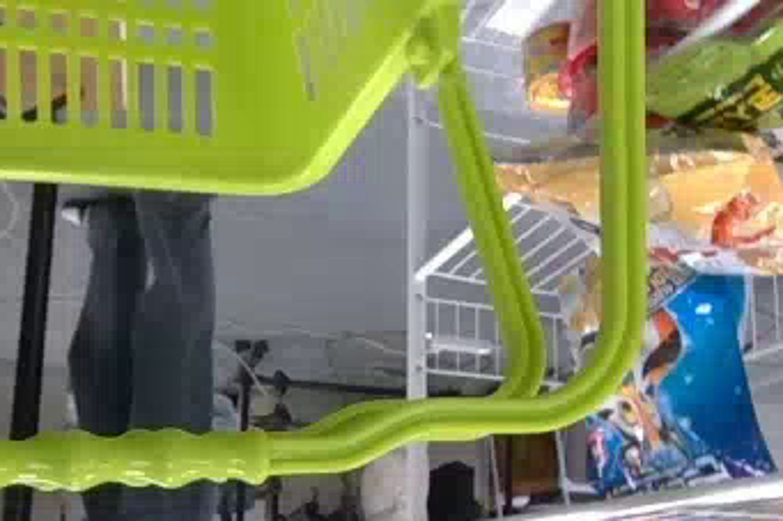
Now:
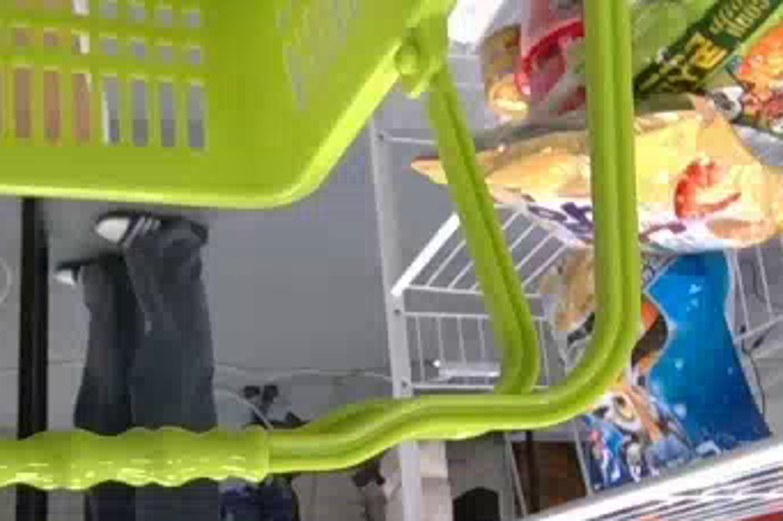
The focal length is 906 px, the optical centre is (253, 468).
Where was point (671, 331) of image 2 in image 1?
[685, 346]
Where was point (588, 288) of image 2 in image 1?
[600, 299]
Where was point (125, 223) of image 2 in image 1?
hidden
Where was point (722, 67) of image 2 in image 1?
[776, 110]
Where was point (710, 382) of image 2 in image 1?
[717, 398]
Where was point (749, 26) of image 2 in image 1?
out of view
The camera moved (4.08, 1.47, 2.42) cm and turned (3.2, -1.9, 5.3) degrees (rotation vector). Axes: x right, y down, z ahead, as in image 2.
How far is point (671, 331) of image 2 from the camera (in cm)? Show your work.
In image 1: (685, 346)
Lens distortion: small
With the camera's turn undone = (685, 346) rotated by (-3.2, 1.9, -5.3) degrees = (708, 355)
Parallax in x = 708 - 671 = 37 px
Pixels from centre = 708 - 253 = 455 px
Depth = (focal length · move right - pixels from centre · move ahead) / parallax = (906 · 4.08 - 455 · 2.42) / 37 = (3696.48 - 1101.1) / 37 = 2595.38 / 37 = 70.1 cm
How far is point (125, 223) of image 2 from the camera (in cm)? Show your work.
In image 1: hidden, so can't triangulate
Depth ≈ 200.3 cm
